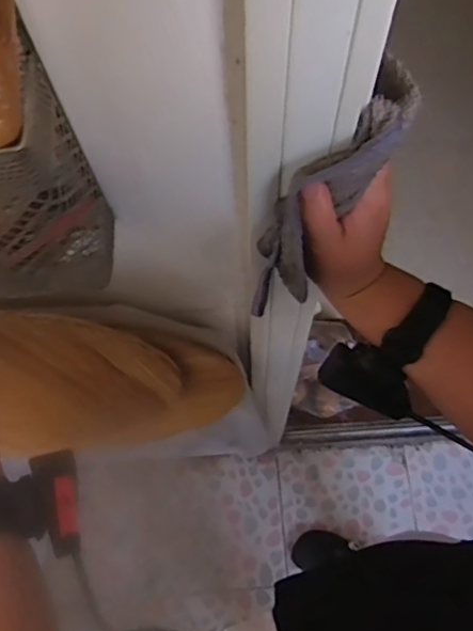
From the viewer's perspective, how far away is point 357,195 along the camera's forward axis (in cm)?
37.1

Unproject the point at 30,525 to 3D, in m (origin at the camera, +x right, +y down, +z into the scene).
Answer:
(-0.138, 0.141, 0.394)

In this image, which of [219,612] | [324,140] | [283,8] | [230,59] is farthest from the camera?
[219,612]

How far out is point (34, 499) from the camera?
403mm

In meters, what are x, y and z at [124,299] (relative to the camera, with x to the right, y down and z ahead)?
(-0.098, -0.014, 0.520)

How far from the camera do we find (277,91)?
0.966 feet

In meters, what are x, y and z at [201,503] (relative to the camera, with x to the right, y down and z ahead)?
(-0.087, 0.461, 1.443)

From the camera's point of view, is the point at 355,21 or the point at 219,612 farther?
the point at 219,612

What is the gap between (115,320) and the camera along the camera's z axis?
53.6 centimetres

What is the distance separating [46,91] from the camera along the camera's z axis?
0.28 meters

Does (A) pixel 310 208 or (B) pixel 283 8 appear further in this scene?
(A) pixel 310 208

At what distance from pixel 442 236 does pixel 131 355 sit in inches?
57.91

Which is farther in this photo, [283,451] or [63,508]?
[283,451]

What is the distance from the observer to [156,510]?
143.7 cm

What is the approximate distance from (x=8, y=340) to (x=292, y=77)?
30.5 cm

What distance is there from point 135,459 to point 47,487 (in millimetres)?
1072

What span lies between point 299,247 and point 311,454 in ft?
3.94

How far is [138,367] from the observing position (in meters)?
0.59

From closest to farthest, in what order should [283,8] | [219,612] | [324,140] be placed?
[283,8], [324,140], [219,612]

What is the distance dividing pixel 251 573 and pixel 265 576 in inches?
1.32

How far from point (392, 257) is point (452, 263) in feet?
0.59

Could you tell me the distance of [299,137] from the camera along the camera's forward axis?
330 mm

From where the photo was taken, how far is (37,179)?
0.917 feet
